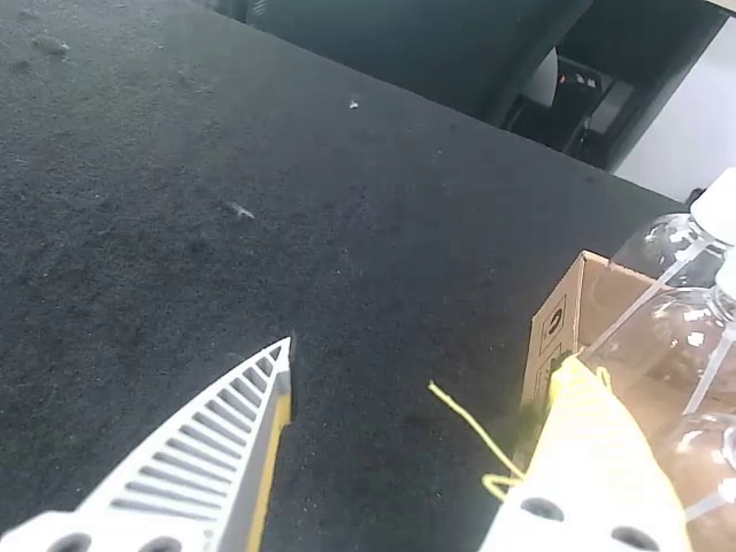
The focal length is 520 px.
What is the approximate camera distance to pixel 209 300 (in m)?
0.237

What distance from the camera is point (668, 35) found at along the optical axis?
55.66 inches

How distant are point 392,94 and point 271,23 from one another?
1.055 feet

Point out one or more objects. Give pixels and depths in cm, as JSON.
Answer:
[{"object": "capped bottles", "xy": [679, 247], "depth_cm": 19.5}]

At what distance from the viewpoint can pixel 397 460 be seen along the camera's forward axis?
208 millimetres

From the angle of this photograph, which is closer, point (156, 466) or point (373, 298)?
point (156, 466)

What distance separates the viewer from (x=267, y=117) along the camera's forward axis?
34.7 cm

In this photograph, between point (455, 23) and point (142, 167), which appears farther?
point (455, 23)

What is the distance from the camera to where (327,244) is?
0.280 meters

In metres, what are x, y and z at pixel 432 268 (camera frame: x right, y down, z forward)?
(0.044, -0.001, 0.288)

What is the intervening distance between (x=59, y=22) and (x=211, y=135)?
0.509ft

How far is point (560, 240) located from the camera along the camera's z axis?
336 millimetres

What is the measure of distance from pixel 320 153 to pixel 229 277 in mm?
121

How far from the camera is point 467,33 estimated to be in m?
0.589

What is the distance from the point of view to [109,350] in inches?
8.23

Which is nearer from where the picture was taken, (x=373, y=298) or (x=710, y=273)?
(x=710, y=273)

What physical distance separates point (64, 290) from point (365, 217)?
0.157 metres

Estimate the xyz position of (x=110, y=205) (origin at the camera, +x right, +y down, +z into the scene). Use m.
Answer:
(-0.121, -0.032, 0.261)
